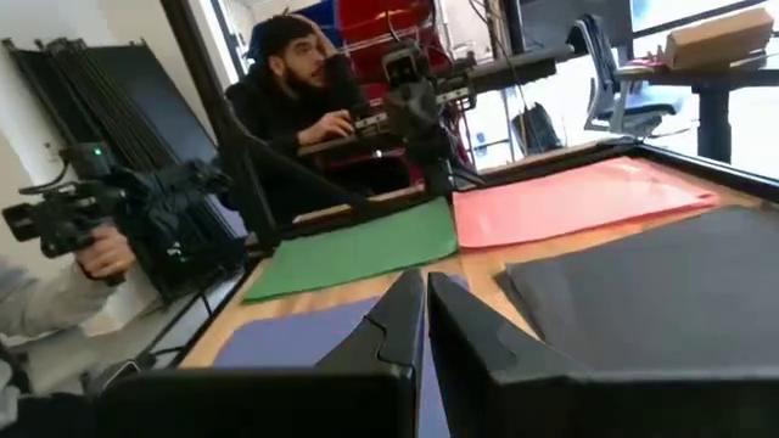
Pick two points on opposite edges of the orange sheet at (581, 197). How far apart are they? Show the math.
Real size ≈ 33.5 cm
Endpoints: (456, 223), (681, 178)
Apparent size = √((681 − 456)² + (223 − 178)²) = 229 px
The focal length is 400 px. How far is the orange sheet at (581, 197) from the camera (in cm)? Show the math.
Distance from the camera = focal length × real size / apparent size = 400 × 33.5 / 229 = 58.5 cm
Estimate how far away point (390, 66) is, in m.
0.591
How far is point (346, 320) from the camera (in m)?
0.456
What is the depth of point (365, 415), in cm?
3.5
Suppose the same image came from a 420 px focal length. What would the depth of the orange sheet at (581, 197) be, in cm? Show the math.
Distance from the camera = focal length × real size / apparent size = 420 × 33.5 / 229 = 61.4 cm
